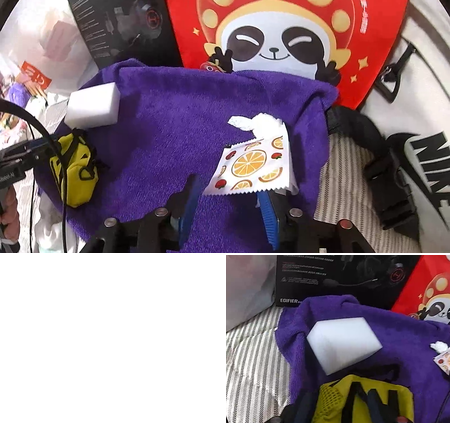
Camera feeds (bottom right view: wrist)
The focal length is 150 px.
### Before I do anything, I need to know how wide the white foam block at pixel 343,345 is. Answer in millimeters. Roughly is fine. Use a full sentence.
To fit around the white foam block at pixel 343,345, the fingers should spread 53 mm.

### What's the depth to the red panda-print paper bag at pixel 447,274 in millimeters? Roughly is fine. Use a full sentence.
The distance between the lens and the red panda-print paper bag at pixel 447,274 is 178 mm.

